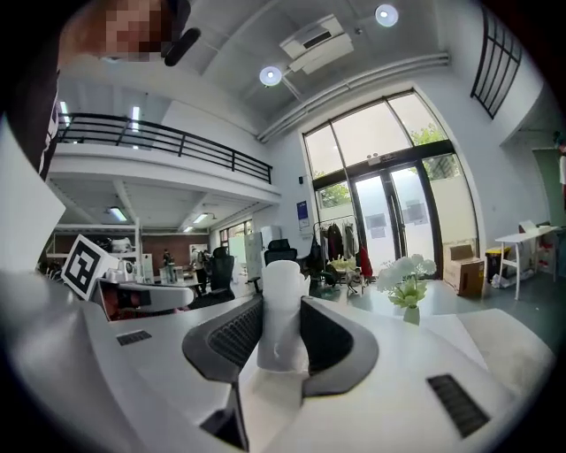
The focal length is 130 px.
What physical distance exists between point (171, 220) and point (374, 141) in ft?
23.269

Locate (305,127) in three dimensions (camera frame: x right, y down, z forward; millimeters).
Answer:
(692, -3126, 3504)

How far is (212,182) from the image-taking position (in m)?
2.520

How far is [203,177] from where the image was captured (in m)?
2.384

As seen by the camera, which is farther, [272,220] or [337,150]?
[272,220]

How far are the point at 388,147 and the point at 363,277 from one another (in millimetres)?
2990

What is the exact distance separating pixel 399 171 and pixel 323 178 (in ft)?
6.053

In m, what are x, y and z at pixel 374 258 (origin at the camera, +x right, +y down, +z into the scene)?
(2.048, 0.668, 2.609)

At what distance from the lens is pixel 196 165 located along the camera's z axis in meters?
2.245

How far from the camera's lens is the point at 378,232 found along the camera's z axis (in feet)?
8.391

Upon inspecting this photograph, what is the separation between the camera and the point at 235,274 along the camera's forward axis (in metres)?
5.184

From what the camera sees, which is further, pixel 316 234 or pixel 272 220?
pixel 272 220

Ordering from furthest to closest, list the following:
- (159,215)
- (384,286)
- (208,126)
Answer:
(159,215) → (208,126) → (384,286)

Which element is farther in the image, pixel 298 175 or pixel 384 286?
pixel 298 175

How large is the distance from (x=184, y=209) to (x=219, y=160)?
2.037 meters

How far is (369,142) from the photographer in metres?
2.606

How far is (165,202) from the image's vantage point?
292.5 centimetres

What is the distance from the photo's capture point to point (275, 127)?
11.844 feet

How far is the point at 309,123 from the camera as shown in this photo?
10.963ft

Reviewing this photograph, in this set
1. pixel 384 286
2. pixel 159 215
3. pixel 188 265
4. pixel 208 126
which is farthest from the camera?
pixel 188 265

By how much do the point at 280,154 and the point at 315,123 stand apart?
143.8 cm

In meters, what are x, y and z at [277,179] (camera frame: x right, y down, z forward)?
(-0.182, -1.539, 3.955)

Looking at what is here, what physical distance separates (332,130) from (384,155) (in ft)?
5.403
